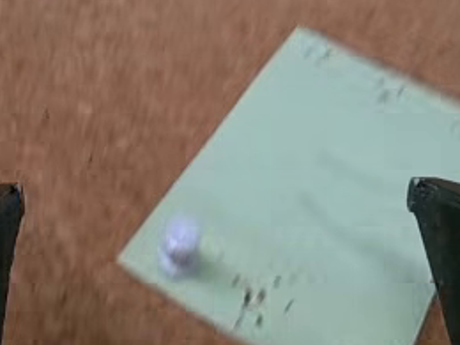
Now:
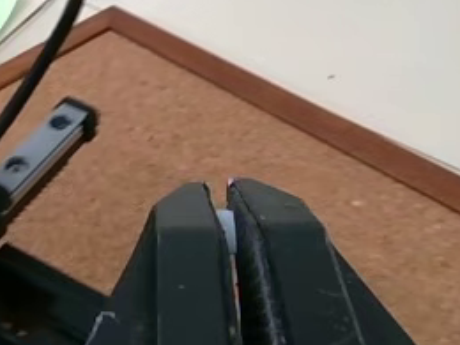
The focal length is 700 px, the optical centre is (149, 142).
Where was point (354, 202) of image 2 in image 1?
out of view
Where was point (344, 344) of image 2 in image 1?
on the gripper
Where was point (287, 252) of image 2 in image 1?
on the gripper
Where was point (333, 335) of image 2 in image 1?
on the gripper
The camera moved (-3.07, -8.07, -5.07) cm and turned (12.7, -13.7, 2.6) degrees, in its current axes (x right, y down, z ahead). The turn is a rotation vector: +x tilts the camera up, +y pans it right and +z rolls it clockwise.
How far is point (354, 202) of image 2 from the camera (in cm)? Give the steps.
Match in image 1: out of view, so can't triangulate
Estimated depth ≈ 28.2 cm
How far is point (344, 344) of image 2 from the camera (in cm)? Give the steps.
Match in image 1: it moves with the camera, so can't triangulate
Estimated depth ≈ 6.4 cm
